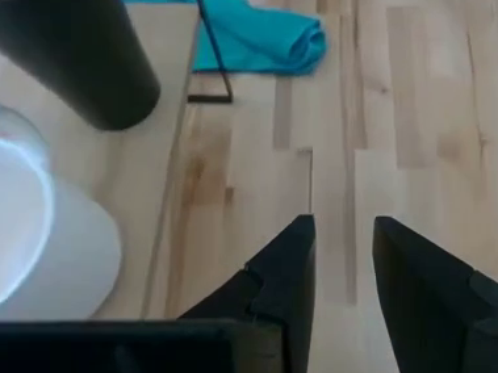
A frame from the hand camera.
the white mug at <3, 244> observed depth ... 21.8 cm
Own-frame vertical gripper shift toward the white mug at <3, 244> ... down
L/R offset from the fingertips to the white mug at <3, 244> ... left: 16.7 cm
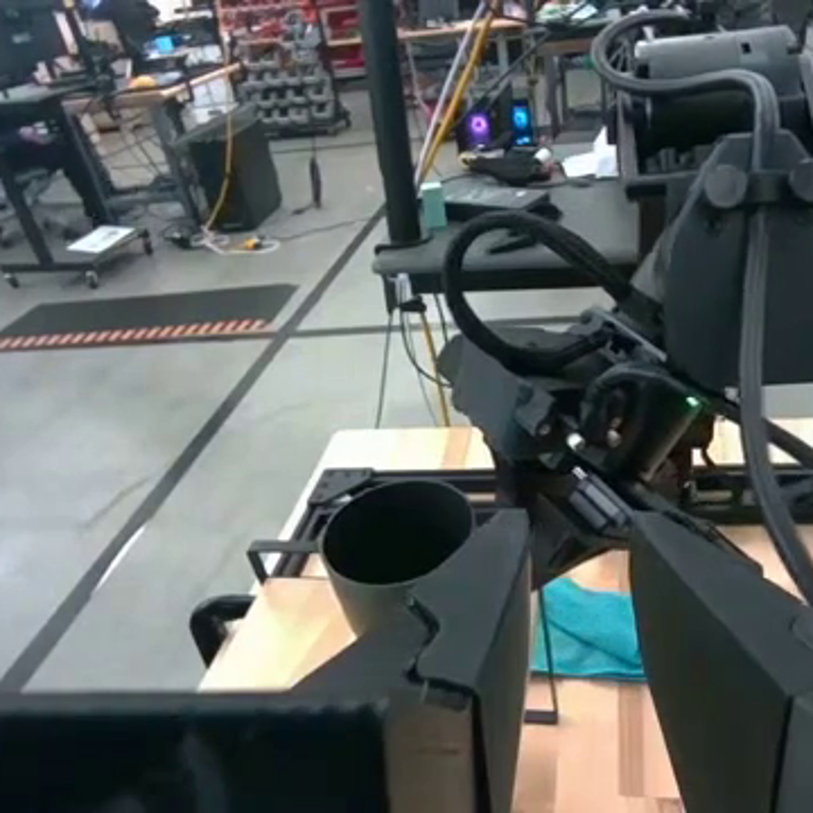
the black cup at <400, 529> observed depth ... 39.5 cm
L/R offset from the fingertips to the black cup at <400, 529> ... left: 7.2 cm
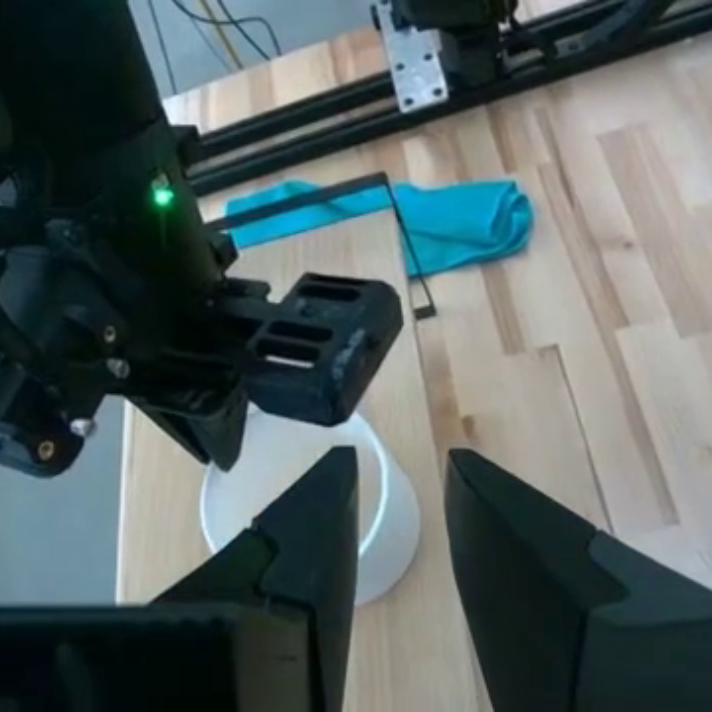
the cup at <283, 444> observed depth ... 30.5 cm
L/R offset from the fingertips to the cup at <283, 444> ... left: 3.9 cm
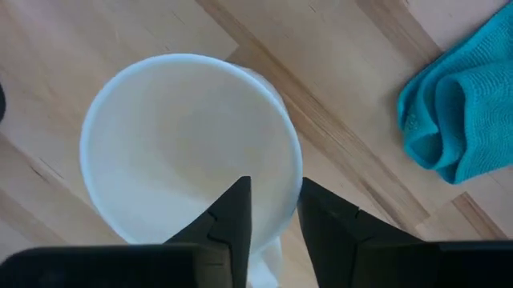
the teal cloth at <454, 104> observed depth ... 15.1 cm
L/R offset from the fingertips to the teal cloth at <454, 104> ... right: 10.6 cm
